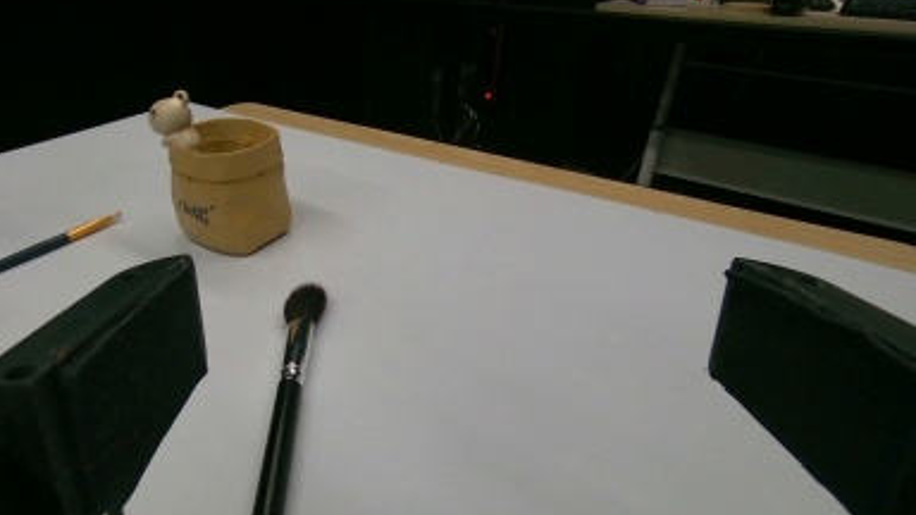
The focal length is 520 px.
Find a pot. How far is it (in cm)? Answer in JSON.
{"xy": [227, 182], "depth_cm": 33.4}
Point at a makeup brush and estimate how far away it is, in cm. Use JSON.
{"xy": [289, 406], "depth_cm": 23.2}
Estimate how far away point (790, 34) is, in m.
0.894
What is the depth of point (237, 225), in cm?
35.0
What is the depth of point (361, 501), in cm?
20.4
